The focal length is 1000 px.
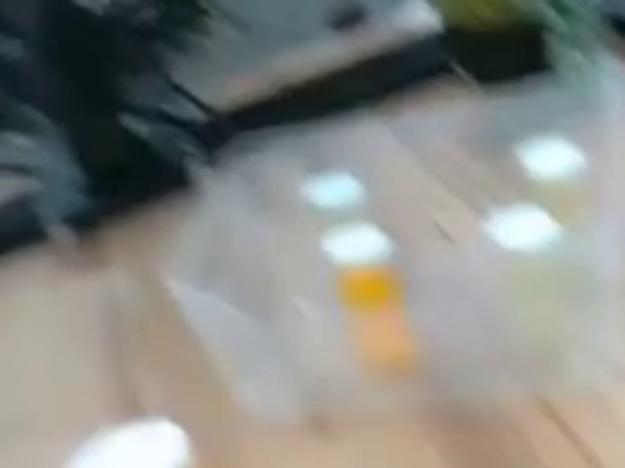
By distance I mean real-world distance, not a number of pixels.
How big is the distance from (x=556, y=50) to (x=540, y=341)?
0.999ft

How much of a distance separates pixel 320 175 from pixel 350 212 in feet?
0.262

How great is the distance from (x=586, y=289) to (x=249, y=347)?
143 mm

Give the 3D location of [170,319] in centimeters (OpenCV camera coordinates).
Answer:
(-7.9, 4.9, 55.6)

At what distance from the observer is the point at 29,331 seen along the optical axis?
59.6cm

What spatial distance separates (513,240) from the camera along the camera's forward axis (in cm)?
39.4

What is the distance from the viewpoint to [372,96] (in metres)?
0.753

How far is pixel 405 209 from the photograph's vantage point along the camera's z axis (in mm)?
559

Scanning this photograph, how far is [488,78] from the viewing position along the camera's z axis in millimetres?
677

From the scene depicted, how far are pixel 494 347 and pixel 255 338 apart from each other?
0.330 ft

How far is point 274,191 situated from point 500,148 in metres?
0.124

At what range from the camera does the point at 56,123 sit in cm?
68.6

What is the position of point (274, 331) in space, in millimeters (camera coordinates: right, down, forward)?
(-16, 42, 417)

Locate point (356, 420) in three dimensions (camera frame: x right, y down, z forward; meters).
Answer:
(0.020, 0.082, 0.429)

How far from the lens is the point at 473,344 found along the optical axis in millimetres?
400

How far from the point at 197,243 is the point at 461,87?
322 millimetres

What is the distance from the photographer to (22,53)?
1.739 ft

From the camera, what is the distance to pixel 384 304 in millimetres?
398
